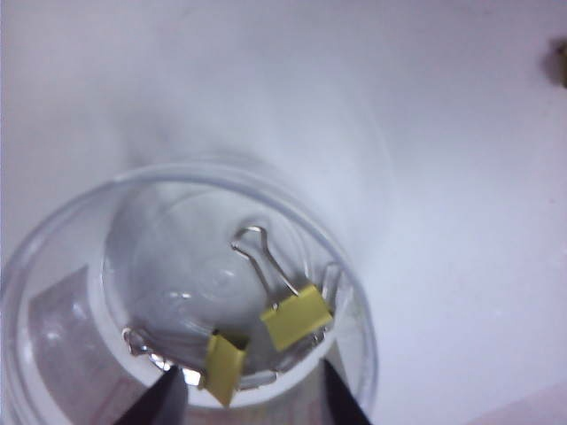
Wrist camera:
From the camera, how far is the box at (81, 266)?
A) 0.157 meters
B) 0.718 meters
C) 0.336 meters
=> A) 0.157 meters
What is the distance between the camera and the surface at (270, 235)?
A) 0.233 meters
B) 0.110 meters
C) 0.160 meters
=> C) 0.160 meters
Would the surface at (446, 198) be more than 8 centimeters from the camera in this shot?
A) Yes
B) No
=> A) Yes
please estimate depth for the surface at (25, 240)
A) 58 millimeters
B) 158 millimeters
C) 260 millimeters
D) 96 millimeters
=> B) 158 millimeters
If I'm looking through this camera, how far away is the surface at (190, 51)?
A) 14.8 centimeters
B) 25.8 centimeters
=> A) 14.8 centimeters
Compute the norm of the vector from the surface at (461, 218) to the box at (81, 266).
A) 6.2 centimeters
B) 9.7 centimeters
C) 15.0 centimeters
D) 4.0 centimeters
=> C) 15.0 centimeters
